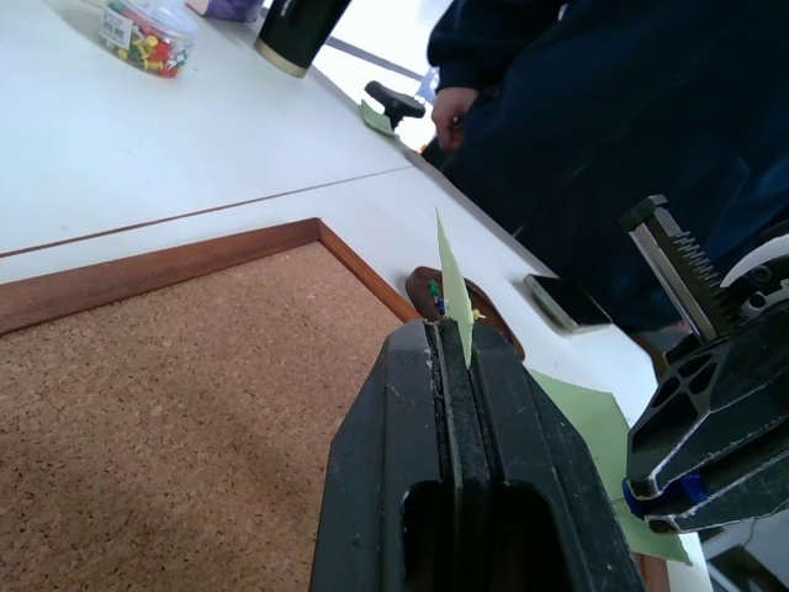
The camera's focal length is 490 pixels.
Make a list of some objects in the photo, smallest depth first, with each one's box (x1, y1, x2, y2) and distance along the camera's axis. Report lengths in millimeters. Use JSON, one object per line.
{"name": "cork board", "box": [0, 242, 402, 592], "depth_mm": 157}
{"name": "clear plastic jar", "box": [100, 0, 197, 78], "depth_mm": 342}
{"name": "colorful push pin", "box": [149, 42, 169, 62], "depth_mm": 346}
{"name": "brown tray", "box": [406, 266, 525, 360], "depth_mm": 354}
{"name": "smartphone", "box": [524, 275, 611, 333], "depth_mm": 528}
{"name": "black tumbler", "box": [255, 0, 350, 78], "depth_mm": 545}

